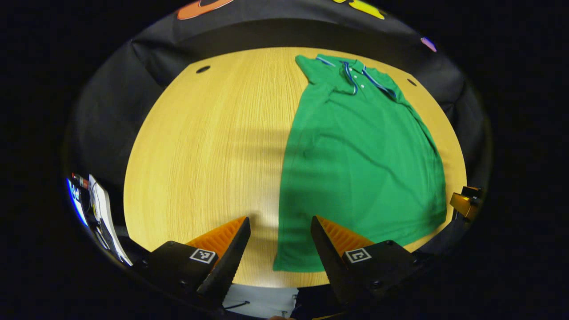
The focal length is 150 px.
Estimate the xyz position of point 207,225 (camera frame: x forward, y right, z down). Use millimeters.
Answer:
(168, -111, 103)

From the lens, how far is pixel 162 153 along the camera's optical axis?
217mm

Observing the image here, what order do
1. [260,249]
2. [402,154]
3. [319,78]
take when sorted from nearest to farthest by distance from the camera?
[260,249] → [402,154] → [319,78]

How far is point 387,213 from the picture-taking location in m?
0.16

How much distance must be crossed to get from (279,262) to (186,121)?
345 millimetres

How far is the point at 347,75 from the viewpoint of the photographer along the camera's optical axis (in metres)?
0.28

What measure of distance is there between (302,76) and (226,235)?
1.254 ft

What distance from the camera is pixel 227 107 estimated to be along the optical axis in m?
0.25

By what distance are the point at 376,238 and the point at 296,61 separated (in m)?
0.52

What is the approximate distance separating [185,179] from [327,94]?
0.33 metres

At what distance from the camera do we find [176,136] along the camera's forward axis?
23.0cm

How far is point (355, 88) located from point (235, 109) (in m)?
0.28

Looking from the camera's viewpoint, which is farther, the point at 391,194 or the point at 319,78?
the point at 319,78

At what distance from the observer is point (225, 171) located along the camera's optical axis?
19.9 centimetres

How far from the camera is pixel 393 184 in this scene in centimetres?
18.0

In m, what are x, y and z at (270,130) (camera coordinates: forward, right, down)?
(0.227, -0.020, -0.060)

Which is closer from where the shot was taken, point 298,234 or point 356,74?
point 298,234

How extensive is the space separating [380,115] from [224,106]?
32.7cm

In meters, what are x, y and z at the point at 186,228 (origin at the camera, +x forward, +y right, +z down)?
(0.163, -0.152, 0.116)

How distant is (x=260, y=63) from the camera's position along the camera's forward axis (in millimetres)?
335

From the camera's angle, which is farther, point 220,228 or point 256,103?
point 256,103

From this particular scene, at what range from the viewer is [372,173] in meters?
0.19

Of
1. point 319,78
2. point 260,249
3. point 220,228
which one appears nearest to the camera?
point 220,228
